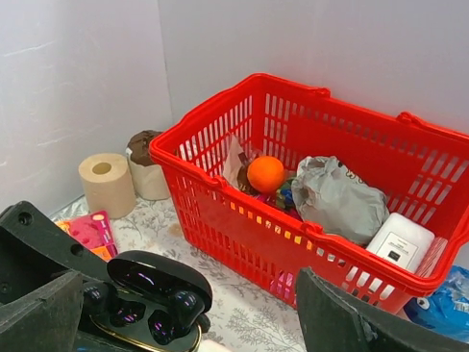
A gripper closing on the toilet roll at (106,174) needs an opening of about 4.0 inches.
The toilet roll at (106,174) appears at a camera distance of 30.7 inches.
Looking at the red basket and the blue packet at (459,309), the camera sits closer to the blue packet.
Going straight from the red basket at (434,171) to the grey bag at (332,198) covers 6.9 inches.
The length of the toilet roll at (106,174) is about 5.6 inches.
